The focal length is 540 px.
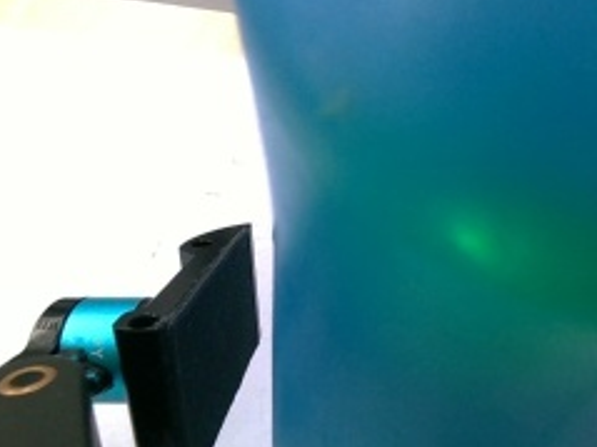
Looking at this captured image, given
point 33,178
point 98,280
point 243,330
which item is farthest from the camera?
point 33,178

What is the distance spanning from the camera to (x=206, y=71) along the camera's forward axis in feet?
1.21

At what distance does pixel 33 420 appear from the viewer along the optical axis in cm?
6.6

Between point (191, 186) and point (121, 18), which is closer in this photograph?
point (191, 186)

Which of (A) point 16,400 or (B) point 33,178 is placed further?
(B) point 33,178

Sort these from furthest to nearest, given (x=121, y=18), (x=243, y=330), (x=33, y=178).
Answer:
(x=121, y=18) > (x=33, y=178) > (x=243, y=330)

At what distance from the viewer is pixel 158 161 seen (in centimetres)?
28.9

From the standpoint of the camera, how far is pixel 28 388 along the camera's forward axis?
7.2 centimetres

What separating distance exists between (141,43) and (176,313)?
352mm

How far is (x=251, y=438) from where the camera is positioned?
17.6 cm

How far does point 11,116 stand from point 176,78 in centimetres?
9.2

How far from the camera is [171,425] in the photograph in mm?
77

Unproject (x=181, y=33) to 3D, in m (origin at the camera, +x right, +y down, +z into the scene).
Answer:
(-0.081, -0.135, 0.411)

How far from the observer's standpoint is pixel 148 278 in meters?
0.23

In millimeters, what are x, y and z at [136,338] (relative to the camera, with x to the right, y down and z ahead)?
(-21, 15, 74)

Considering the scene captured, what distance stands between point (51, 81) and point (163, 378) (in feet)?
1.03

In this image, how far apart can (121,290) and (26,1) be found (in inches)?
12.47

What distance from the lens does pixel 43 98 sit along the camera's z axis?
329 millimetres

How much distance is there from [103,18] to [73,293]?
0.891ft

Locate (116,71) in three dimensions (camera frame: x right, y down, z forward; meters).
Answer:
(-0.109, -0.093, 0.359)

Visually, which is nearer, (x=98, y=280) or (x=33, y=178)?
(x=98, y=280)

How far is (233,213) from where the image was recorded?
260mm
